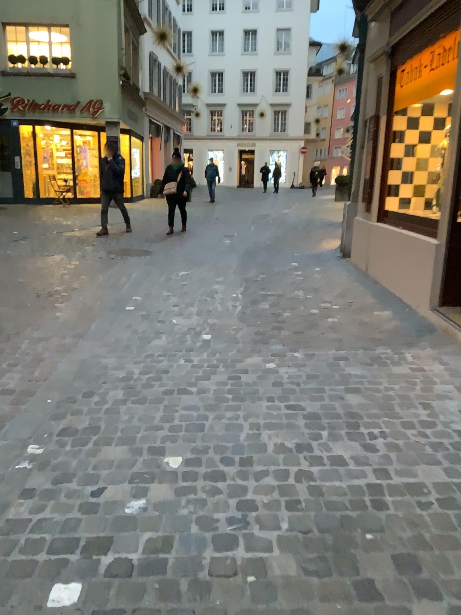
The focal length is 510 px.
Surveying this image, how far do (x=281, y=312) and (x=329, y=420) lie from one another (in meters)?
1.96

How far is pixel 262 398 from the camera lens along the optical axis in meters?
2.87

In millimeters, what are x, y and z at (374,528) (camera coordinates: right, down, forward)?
(525, 825, 1849)

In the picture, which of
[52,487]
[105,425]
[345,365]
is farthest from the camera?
[345,365]

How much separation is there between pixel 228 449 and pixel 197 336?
162 cm

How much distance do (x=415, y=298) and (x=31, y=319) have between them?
332 centimetres

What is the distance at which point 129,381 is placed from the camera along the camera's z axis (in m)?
3.11

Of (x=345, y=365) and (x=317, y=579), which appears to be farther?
(x=345, y=365)

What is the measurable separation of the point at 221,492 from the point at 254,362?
140 cm

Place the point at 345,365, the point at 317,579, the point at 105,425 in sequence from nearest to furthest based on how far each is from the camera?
1. the point at 317,579
2. the point at 105,425
3. the point at 345,365

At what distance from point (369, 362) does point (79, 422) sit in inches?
73.3

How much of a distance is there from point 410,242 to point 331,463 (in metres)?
2.95

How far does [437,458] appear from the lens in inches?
89.1

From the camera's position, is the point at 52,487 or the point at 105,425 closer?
the point at 52,487

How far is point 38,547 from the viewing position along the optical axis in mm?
1774

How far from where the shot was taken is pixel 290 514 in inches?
75.7

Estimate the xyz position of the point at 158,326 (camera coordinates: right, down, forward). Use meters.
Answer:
(-0.57, 0.21, 4.12)

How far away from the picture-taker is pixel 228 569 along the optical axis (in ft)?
5.50

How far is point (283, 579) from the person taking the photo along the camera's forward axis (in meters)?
1.63

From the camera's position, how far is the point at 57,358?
11.3 feet

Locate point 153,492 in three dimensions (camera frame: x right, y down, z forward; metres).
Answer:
(-0.31, 0.77, 2.06)

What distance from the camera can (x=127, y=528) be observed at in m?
1.86

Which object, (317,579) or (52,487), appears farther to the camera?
(52,487)
